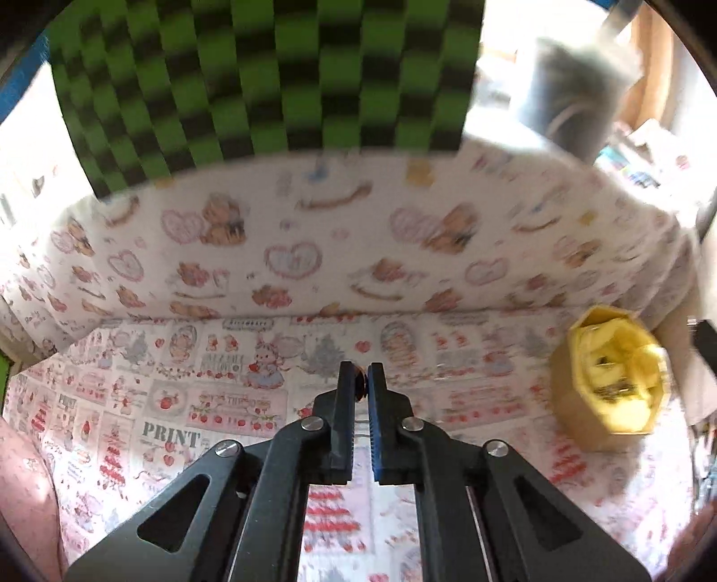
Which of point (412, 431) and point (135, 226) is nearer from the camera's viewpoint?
point (412, 431)

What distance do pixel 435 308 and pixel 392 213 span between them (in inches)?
3.93

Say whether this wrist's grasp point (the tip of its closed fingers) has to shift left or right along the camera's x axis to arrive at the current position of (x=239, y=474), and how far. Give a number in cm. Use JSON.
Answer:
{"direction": "left", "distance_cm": 3.1}

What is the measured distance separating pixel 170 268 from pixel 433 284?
0.185 metres

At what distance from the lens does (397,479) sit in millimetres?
64

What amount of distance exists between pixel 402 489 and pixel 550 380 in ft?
0.482

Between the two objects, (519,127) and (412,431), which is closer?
(412,431)

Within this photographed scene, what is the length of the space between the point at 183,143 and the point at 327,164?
65 millimetres

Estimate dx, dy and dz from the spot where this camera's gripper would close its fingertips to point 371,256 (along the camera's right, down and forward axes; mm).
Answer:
(9, -61, 37)

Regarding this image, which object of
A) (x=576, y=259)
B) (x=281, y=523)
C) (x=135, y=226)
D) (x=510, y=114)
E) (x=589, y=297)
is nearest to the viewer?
(x=281, y=523)

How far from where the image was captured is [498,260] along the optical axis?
0.567ft

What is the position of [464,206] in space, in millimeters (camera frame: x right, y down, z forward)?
(59, -51, 138)

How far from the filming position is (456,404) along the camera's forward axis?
6.73 inches

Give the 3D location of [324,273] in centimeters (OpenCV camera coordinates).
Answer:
(-2.1, -1.6, 17.8)

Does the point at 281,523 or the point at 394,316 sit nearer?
the point at 281,523

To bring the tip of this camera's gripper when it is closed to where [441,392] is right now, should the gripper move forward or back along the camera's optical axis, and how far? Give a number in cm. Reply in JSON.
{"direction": "forward", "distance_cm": 4.6}

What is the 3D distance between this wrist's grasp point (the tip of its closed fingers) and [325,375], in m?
0.061

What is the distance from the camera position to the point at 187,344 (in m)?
0.192

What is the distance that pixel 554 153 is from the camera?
0.370ft

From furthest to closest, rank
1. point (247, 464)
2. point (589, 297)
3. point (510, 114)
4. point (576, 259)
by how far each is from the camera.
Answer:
point (589, 297) > point (576, 259) > point (510, 114) > point (247, 464)

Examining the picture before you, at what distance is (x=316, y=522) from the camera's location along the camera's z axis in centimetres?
12.2

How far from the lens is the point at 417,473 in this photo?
2.44 inches

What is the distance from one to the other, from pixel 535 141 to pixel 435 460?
16.8 cm

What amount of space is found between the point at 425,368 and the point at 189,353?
0.595 ft

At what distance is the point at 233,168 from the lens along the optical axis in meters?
0.111

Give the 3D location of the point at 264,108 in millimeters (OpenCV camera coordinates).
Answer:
(-32, -65, 74)

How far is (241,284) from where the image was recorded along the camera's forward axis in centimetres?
17.7
